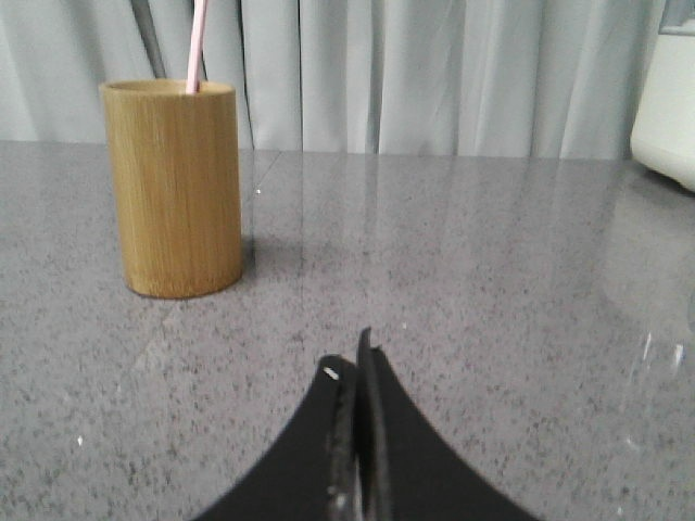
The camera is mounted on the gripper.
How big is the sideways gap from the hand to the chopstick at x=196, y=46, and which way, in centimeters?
Left 10.3 cm

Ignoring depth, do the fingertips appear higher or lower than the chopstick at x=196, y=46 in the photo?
Lower

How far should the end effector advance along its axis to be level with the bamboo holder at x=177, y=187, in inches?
~8.6 in

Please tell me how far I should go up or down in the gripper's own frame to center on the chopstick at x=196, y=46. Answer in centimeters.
Up 7.1 cm

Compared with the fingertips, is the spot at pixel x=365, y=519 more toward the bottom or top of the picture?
Bottom

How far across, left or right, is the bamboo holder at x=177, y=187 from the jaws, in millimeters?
Left 106 mm

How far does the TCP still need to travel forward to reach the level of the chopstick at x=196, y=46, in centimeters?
~28.2 cm

